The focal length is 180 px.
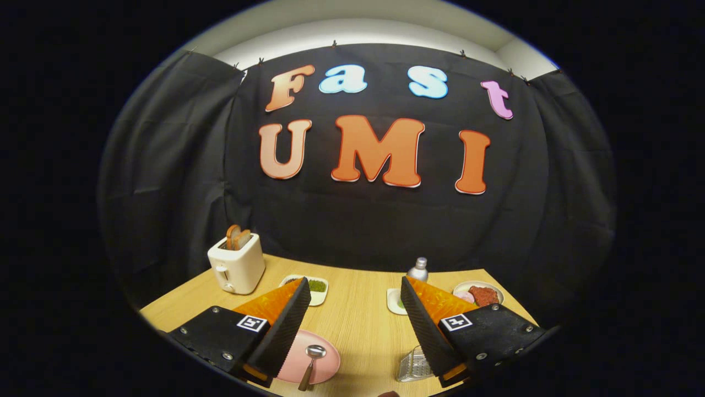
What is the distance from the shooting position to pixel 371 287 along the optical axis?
22.52 inches

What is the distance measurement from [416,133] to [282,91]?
69.8cm

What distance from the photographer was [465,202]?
0.647m

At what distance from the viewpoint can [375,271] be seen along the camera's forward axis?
2.570 feet

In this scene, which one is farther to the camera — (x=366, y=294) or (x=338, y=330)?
(x=366, y=294)

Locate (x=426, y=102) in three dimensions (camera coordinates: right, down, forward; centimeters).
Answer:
(28.5, -48.4, 58.6)

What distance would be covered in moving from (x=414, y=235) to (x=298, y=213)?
1.695ft

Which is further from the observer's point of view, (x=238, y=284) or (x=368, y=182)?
(x=368, y=182)

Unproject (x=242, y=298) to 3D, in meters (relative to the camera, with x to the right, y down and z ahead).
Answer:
(-0.364, 0.335, 0.414)

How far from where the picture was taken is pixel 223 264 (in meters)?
0.379

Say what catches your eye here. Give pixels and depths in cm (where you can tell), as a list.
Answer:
- shaker [418, 269]: 41.5 cm
- square black-and-white markers [251, 323]
- pink plate [321, 364]
- toaster [237, 264]: 39.9 cm
- wire cutlery holder [415, 366]
- counter [358, 320]: 40.1 cm

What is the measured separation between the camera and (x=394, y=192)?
0.691m

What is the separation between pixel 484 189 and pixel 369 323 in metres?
0.707

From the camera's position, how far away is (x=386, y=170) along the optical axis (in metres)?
0.680

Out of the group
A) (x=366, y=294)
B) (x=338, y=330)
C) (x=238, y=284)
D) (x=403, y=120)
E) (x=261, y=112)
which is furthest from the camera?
(x=261, y=112)

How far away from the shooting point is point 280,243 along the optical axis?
857 mm

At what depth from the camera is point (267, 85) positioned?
68.1cm

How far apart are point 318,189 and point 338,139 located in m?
0.253
